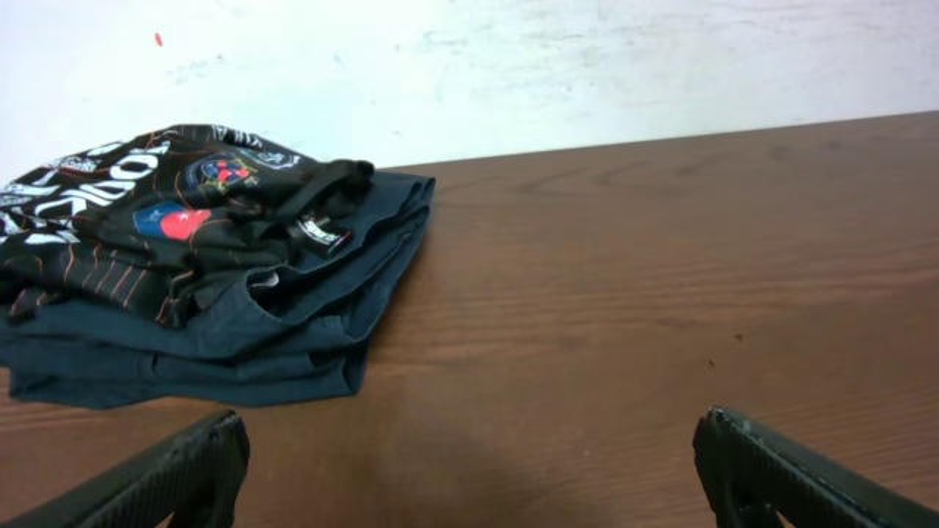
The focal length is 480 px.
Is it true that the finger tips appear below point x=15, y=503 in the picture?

No.

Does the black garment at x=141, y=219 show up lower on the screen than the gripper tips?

No.

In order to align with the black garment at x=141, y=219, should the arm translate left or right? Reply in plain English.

From the hand's current position, the black garment at x=141, y=219 is to the left.

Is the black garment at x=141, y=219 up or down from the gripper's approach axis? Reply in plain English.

In the end effector's frame, the vertical direction toward the black garment at x=141, y=219 is down.

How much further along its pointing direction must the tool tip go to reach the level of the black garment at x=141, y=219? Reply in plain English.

In the gripper's forward direction, the gap from the tips to the black garment at x=141, y=219 measures 0.185 metres.

